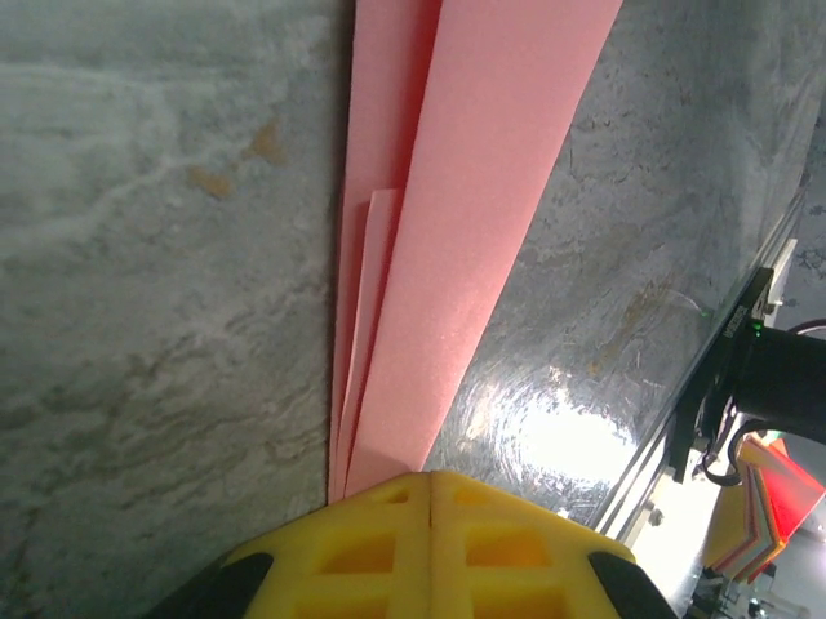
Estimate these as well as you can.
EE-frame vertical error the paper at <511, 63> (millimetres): up by 72
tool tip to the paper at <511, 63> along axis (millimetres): 17
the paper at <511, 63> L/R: right
